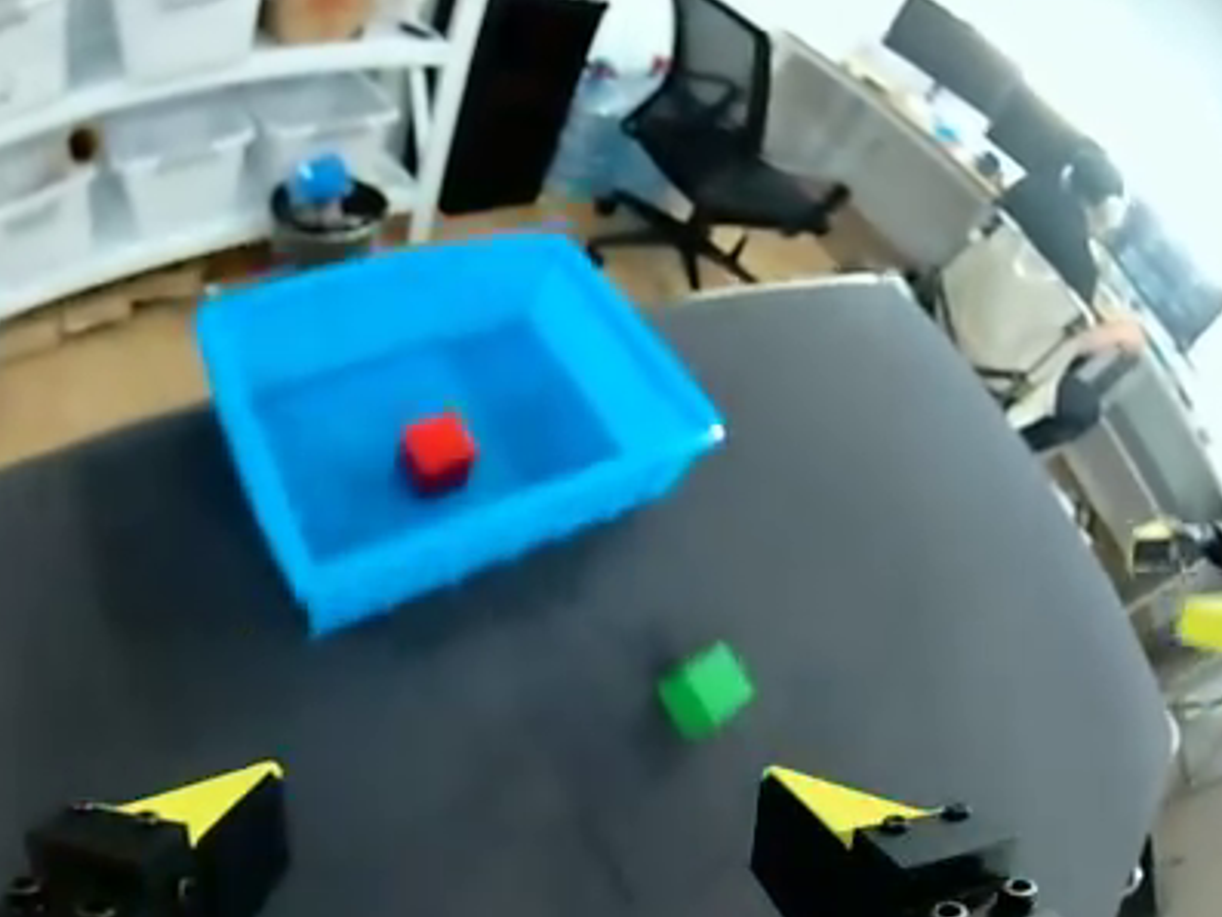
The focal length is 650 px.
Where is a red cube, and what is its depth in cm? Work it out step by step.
Position in the image: (441, 447)
Opposite edges: (404, 471), (470, 438)
Apparent size = sqrt((470 - 404)**2 + (471 - 438)**2) = 74 px
Real size ~ 3.7 cm
Distance = focal length * real size / apparent size = 650 * 3.7 / 74 = 32.5 cm
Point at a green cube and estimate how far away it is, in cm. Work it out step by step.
Position in the image: (709, 690)
Opposite edges: (671, 716), (744, 665)
Apparent size = sqrt((744 - 671)**2 + (716 - 665)**2) = 89 px
Real size ~ 4.5 cm
Distance = focal length * real size / apparent size = 650 * 4.5 / 89 = 32.9 cm
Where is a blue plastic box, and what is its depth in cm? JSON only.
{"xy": [503, 330], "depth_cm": 41.4}
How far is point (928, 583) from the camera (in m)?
0.424
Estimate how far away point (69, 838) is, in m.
0.063
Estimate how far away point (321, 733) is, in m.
0.270
